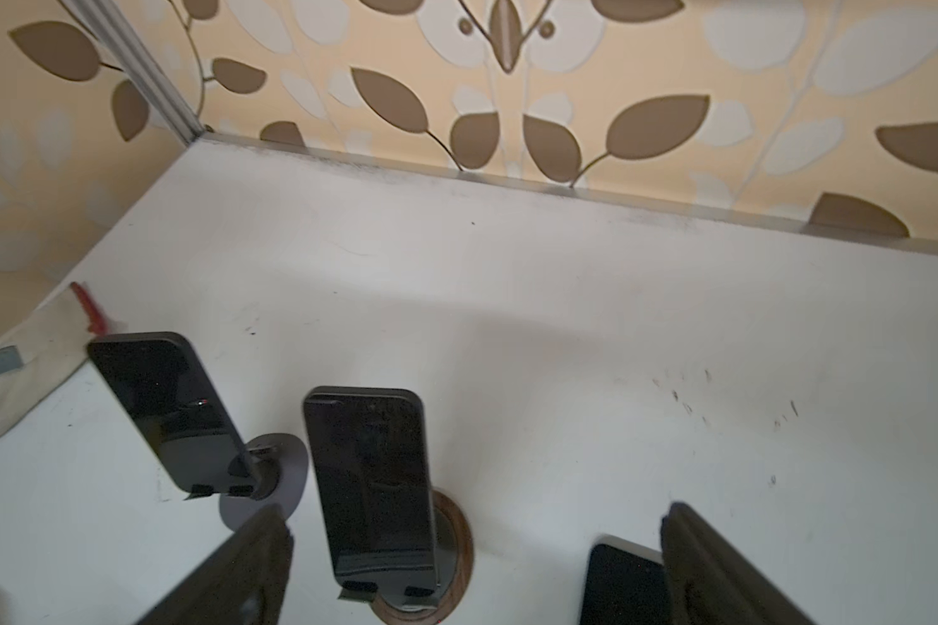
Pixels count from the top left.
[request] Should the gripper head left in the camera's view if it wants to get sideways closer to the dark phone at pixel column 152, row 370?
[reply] Yes.
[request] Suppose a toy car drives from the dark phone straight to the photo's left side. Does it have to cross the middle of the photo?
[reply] No.
